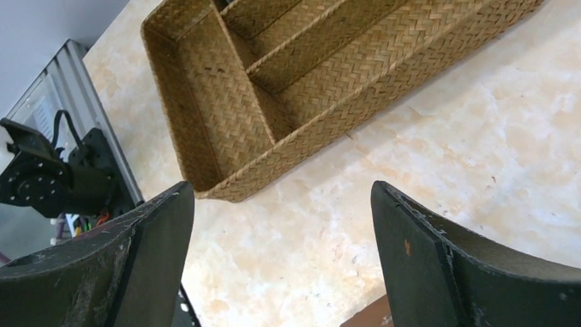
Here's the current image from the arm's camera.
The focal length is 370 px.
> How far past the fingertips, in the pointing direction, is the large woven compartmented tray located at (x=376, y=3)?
9.3 in.
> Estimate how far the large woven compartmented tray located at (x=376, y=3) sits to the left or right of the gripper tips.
Right 3.2 in.
